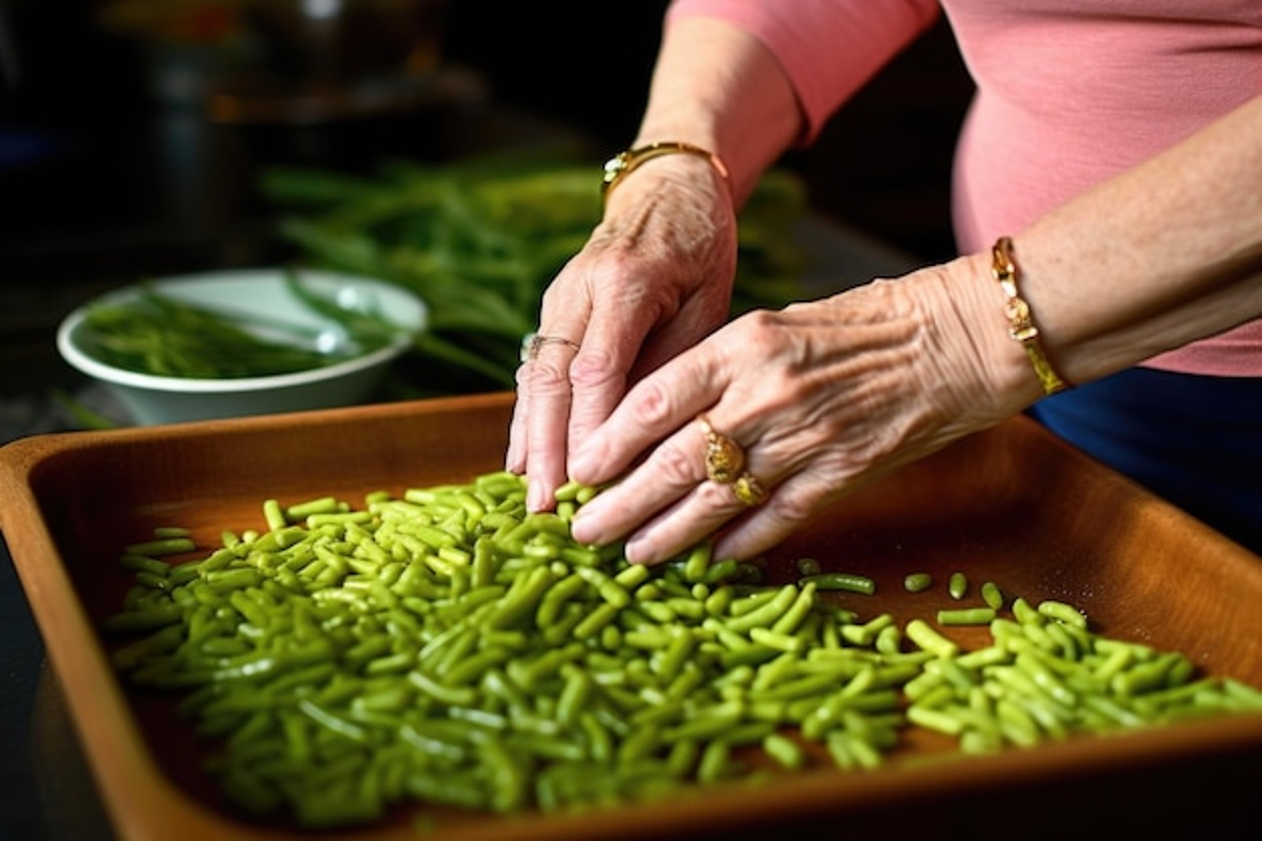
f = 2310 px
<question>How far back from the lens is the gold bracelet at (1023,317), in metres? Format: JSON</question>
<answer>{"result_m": 0.845}</answer>
